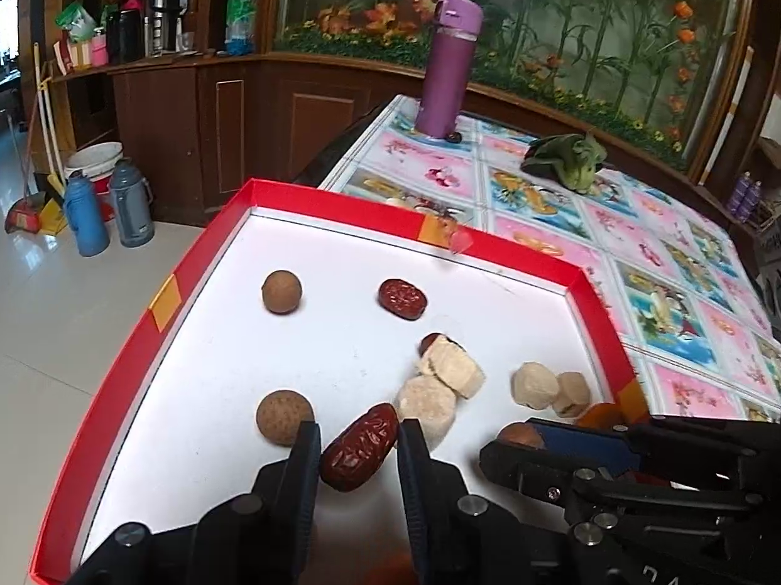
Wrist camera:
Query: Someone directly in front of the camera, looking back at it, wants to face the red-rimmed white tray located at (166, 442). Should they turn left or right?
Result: right
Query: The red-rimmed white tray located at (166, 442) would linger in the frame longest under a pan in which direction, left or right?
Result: left
